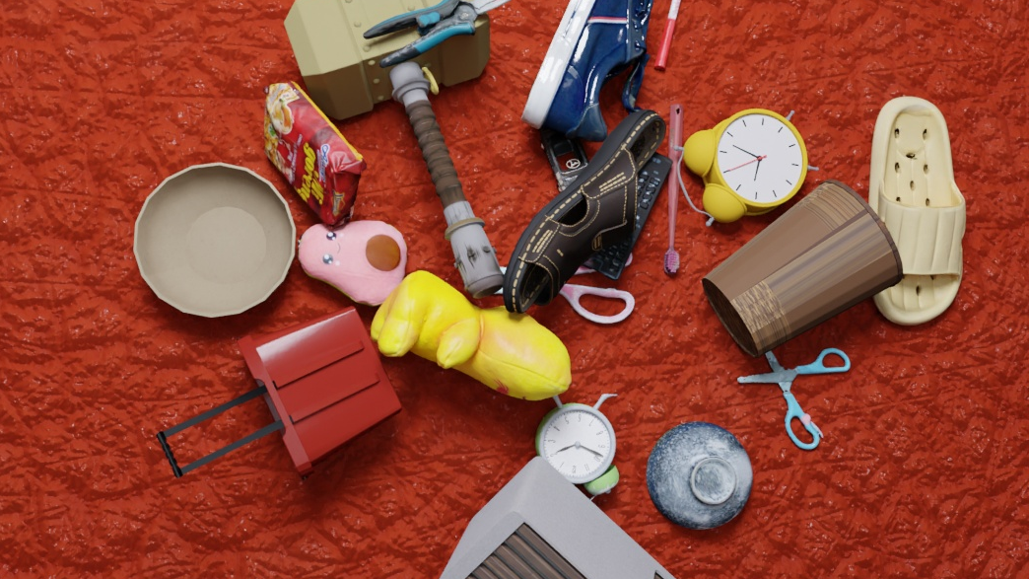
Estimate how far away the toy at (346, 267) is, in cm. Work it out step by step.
Opposite edges: (297, 257), (407, 257)
Physical span across the view ≈ 11.1 cm
Span in the image = 407 - 297 = 110 px
Focal length ≈ 900 px
Depth = focal length * physical span / span in the image = 900 * 11.1 / 110 = 90.8 cm
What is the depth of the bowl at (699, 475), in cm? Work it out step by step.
Opposite edges: (699, 421), (699, 529)
Physical span across the view ≈ 11.3 cm
Span in the image = 529 - 421 = 108 px
Depth = focal length * physical span / span in the image = 900 * 11.3 / 108 = 94.2 cm
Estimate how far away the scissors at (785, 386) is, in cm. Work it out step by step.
Opposite edges: (744, 376), (812, 450)
Physical span across the view ≈ 11.1 cm
Span in the image = sqrt((812 - 744)^2 + (450 - 376)^2) = 100 px
Depth = focal length * physical span / span in the image = 900 * 11.1 / 100 = 99.9 cm
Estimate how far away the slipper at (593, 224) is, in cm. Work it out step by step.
Opposite edges: (665, 127), (504, 305)
Physical span across the view ≈ 23.8 cm
Span in the image = sqrt((665 - 504)^2 + (305 - 127)^2) = 240 px
Depth = focal length * physical span / span in the image = 900 * 23.8 / 240 = 89.2 cm
